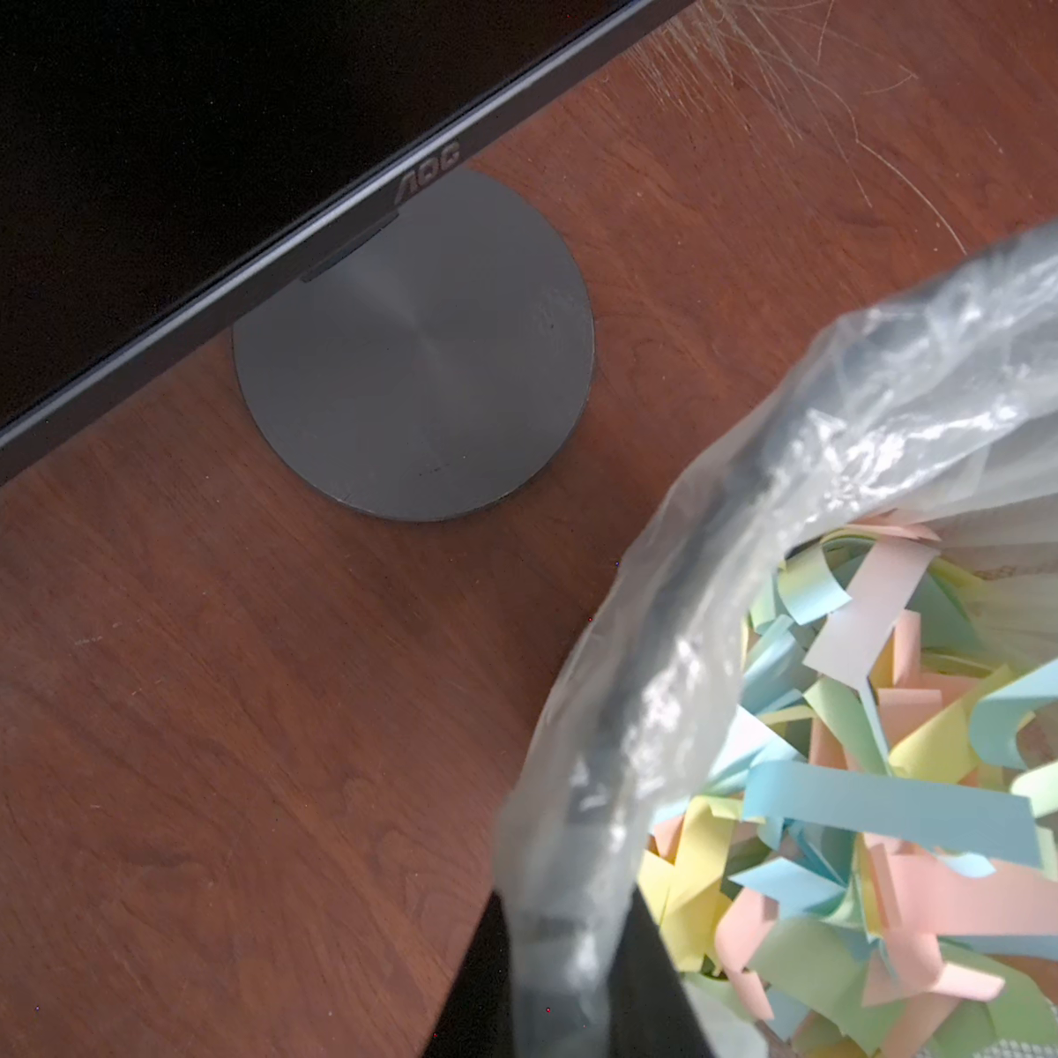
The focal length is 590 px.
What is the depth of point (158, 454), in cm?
30.8
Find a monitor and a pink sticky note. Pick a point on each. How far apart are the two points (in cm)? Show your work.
Monitor: pixel (32, 189), depth ~ 12.0 cm
Pink sticky note: pixel (849, 644), depth ~ 20.1 cm
Difference across the image ~ 22.7 cm
Depth difference = 20.1 - 12.0 = 8.1 cm
Distance = sqrt(difference across the image**2 + depth difference**2) = sqrt(22.7**2 + 8.1**2) = 24.1 cm
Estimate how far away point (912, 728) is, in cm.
19.1
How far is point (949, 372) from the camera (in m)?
0.09
